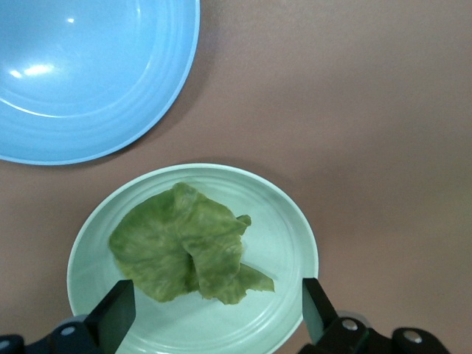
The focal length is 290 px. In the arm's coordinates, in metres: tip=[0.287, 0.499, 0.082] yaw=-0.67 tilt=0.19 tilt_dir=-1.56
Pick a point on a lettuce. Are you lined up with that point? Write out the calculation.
Lettuce: at (178, 245)
Going straight down, the gripper lands at: (213, 238)
Error right in the image: about -0.027 m
Error up in the image: about -0.006 m
Image right, in the arm's axes = (cos(yaw), sin(yaw)) = (cos(-0.67), sin(-0.67)) = (0.784, -0.621)
Image up, in the arm's axes = (-sin(yaw), cos(yaw)) = (0.621, 0.784)
Move = error right * image right + error up * image up = -0.027 * (0.784, -0.621) + (-0.006) * (0.621, 0.784) = (-0.025, 0.012) m
Goal = tip + move = (0.287, 0.499) + (-0.025, 0.012) = (0.262, 0.511) m
Length of the move = sqrt((-0.025)^2 + 0.012^2) = 0.028 m
Lined up (within 0.02 m)? 0.028 >= 0.02, so no
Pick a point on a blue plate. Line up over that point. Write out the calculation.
Blue plate: at (94, 70)
Going straight down, the gripper lands at: (213, 238)
Error right in the image: about -0.078 m
Error up in the image: about 0.122 m
Image right, in the arm's axes = (cos(yaw), sin(yaw)) = (cos(-0.67), sin(-0.67)) = (0.784, -0.621)
Image up, in the arm's axes = (-sin(yaw), cos(yaw)) = (0.621, 0.784)
Move = error right * image right + error up * image up = -0.078 * (0.784, -0.621) + 0.122 * (0.621, 0.784) = (0.015, 0.144) m
Goal = tip + move = (0.287, 0.499) + (0.015, 0.144) = (0.302, 0.643) m
Length of the move = sqrt(0.015^2 + 0.144^2) = 0.145 m
Lined up before the move (within 0.02 m)? 0.145 >= 0.02, so no
